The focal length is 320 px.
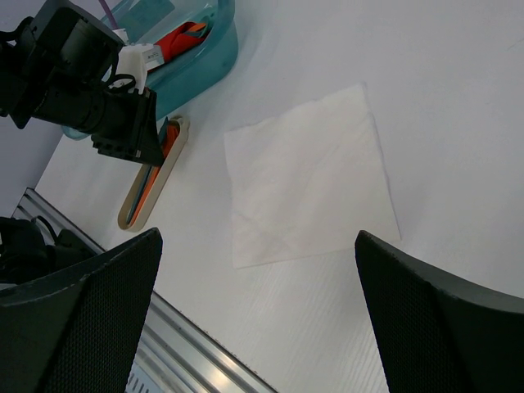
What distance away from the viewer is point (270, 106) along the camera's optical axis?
0.449 meters

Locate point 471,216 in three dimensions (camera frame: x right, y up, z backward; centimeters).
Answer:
(19.5, -1.8, -29.8)

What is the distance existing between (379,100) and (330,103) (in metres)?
0.060

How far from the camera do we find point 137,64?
1.300ft

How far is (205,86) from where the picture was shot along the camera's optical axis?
1.686 feet

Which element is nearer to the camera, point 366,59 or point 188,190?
point 366,59

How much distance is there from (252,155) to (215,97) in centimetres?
13.6

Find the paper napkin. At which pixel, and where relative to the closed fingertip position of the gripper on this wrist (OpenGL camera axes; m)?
(311, 184), offset (0.061, 0.032, -0.237)

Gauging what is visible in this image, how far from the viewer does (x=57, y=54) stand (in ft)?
0.995

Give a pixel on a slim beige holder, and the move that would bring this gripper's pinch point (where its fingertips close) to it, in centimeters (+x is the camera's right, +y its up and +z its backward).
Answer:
(137,211), offset (-19.4, -0.6, -35.3)

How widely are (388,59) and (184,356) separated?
0.446 meters

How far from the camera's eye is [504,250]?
0.915ft

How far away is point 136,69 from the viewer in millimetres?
397

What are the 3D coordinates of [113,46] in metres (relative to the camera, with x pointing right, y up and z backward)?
(-0.153, 0.153, -0.323)

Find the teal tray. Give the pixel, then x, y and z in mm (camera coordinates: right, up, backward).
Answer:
(209, 62), at (-78, 195, -464)

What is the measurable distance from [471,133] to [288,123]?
0.683 feet

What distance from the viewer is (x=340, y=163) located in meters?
0.375

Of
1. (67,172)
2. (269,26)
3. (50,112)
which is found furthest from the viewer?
(67,172)

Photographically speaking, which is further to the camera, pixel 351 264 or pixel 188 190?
pixel 188 190

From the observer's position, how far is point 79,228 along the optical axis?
23.20 inches
